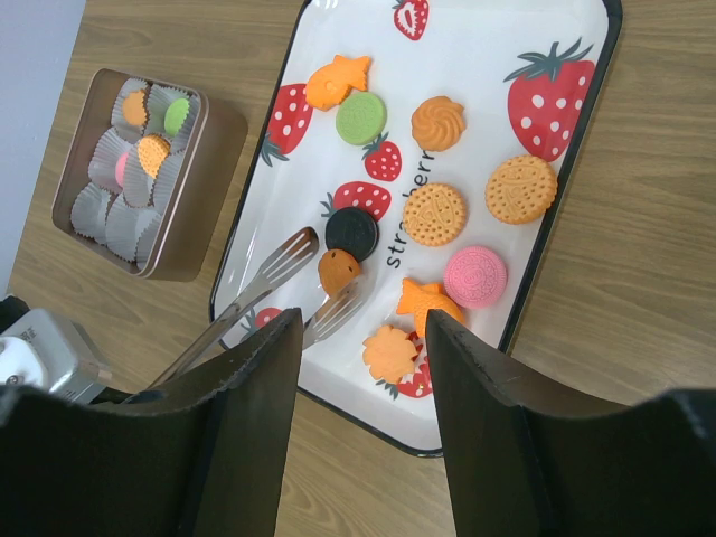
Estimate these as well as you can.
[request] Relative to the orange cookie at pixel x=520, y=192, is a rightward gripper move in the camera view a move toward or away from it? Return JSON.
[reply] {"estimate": "toward"}
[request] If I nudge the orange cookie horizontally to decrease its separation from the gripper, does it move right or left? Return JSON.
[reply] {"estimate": "left"}
